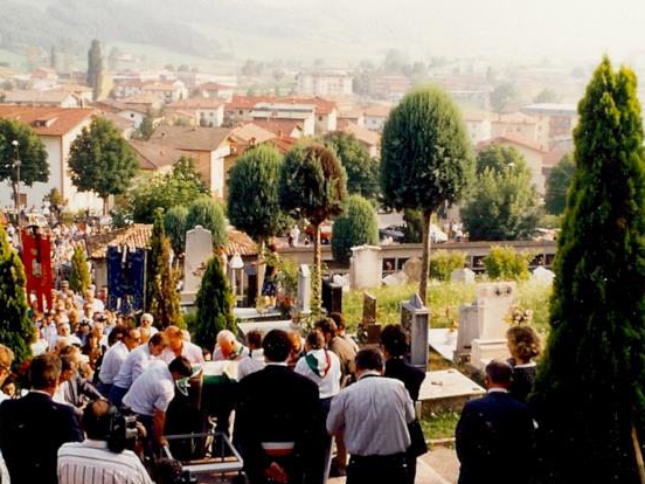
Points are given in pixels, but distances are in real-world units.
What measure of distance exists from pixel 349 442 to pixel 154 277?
25.8 feet

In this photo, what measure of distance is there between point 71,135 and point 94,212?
40.5 feet

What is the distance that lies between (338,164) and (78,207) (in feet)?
174

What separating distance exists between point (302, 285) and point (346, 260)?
22.9 metres

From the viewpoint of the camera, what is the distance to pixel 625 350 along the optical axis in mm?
6132

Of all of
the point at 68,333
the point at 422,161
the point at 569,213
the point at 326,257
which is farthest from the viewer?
the point at 326,257

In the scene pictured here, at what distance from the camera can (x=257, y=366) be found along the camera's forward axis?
7.42 meters

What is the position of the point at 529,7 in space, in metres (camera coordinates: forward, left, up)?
(32.51, -7.23, 8.20)

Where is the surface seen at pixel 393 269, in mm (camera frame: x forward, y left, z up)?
(32176, -2442, -954)

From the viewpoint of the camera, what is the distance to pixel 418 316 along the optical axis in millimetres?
11127

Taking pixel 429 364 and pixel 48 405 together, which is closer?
pixel 48 405

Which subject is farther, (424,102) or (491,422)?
(424,102)

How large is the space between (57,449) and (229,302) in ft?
22.8

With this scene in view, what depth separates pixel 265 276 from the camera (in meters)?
21.6

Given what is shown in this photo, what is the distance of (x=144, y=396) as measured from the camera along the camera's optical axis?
667 centimetres

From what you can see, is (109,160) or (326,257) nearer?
(326,257)

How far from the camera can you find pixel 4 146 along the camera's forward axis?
214ft

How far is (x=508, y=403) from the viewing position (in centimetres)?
569

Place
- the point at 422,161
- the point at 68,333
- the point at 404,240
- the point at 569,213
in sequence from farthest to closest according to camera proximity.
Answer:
the point at 404,240, the point at 422,161, the point at 68,333, the point at 569,213

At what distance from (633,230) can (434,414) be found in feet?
14.6

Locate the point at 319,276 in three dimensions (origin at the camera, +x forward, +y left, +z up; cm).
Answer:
(1687, 6, -63)

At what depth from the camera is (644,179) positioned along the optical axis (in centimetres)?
619

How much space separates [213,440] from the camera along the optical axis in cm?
766
